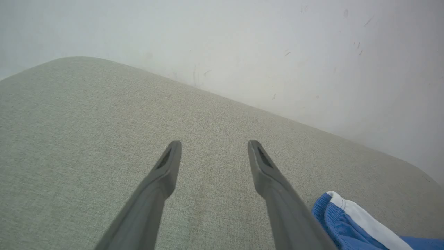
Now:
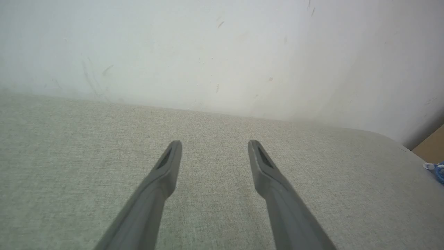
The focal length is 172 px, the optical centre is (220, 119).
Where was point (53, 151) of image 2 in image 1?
[197, 107]
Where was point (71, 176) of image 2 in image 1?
[207, 118]
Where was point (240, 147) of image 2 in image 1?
[284, 129]
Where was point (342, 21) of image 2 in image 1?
[387, 61]
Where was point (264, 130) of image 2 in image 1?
[302, 127]
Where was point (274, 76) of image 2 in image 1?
[321, 95]
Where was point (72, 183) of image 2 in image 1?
[209, 120]
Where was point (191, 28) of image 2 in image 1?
[266, 54]
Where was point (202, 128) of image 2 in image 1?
[263, 115]
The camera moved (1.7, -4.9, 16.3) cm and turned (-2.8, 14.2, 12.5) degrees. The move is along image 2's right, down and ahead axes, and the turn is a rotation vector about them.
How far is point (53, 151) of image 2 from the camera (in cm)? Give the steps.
In image 1: (197, 107)
Lens distortion: too large to triangulate
Depth: about 14.6 cm
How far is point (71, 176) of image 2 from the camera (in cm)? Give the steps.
In image 1: (207, 118)
Lens distortion: too large to triangulate
Depth: about 13.0 cm
